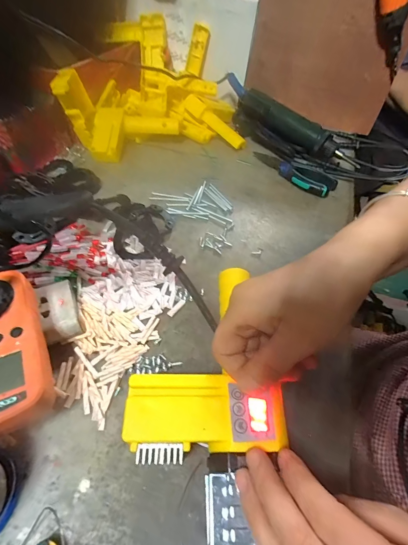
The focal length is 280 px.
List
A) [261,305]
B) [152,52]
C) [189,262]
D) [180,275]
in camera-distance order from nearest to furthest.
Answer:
[261,305] → [180,275] → [189,262] → [152,52]

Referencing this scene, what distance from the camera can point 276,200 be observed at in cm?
45.6

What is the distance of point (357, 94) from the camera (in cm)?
57.1

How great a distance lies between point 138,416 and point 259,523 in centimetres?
9.3

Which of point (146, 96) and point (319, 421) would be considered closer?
point (319, 421)

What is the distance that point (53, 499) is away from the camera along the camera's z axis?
205 millimetres

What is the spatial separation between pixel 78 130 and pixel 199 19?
13.43 inches

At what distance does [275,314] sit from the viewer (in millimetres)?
179

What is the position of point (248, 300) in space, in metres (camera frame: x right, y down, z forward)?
(0.029, 0.018, 0.184)

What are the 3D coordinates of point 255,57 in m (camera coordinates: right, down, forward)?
(0.105, -0.439, 0.584)

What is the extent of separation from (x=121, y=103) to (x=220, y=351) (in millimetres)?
574

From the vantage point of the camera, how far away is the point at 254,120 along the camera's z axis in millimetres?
564

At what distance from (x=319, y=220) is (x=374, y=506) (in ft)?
1.100

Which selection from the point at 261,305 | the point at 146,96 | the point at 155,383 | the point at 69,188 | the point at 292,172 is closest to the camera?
the point at 261,305

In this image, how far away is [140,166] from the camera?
0.514 metres

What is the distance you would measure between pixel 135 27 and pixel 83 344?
655mm

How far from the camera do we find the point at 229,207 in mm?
431

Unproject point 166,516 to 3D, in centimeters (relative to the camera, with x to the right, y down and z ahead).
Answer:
(-2.7, 17.2, 20.1)

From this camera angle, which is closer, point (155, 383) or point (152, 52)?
point (155, 383)

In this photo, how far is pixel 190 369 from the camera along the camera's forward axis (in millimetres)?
269

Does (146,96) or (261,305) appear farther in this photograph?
(146,96)

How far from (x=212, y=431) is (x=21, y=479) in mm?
150

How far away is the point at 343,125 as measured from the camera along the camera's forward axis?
2.143 ft
